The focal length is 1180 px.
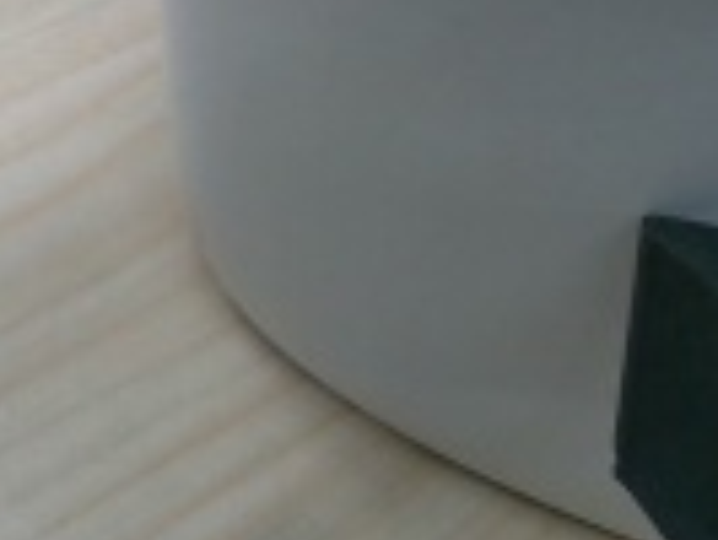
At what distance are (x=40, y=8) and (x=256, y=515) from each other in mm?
104

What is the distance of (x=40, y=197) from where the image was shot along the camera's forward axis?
0.594 feet

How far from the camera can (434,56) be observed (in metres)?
0.109

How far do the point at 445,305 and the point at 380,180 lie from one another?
15 millimetres

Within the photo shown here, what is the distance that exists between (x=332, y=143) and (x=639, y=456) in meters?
0.045

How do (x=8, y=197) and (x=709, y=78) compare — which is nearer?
(x=709, y=78)

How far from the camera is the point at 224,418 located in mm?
163

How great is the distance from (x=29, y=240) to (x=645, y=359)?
0.346ft

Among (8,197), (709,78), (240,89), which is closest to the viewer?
(709,78)

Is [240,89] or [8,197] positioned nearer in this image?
[240,89]

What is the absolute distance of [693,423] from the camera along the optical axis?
9.6 centimetres

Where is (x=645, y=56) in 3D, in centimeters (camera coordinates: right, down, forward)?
(2.1, -1.6, 9.3)

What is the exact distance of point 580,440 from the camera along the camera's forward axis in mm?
139

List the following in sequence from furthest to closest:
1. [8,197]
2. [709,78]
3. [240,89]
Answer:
[8,197] → [240,89] → [709,78]

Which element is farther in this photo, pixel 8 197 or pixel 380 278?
pixel 8 197

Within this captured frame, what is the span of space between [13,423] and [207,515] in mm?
30

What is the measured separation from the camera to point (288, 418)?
0.165 m

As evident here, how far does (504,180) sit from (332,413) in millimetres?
67

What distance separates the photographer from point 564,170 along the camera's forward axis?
0.336ft

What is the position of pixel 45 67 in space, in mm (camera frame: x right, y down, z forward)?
(-55, -35, 198)

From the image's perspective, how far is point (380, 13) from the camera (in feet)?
0.326

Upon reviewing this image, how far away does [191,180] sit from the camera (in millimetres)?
168

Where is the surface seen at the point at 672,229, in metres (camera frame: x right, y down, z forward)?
(0.025, -0.003, 0.100)
